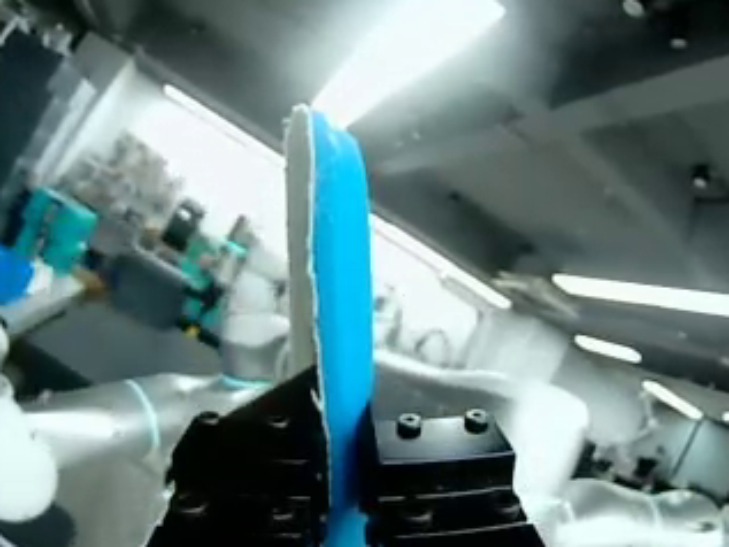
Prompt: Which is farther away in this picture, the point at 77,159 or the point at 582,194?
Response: My answer is the point at 77,159.

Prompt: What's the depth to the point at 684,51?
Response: It's about 1.77 meters away.

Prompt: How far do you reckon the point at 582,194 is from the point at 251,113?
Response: Best guess: 3.44 meters.

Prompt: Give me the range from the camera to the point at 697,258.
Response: The depth is 3.39 meters.

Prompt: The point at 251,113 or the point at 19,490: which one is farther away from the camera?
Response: The point at 251,113 is more distant.

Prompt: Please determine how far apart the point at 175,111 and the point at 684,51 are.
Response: Roughly 4.89 meters in a straight line.

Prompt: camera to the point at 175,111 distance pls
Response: Maybe 4.92 meters.

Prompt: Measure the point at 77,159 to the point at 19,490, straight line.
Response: Just about 5.28 meters.

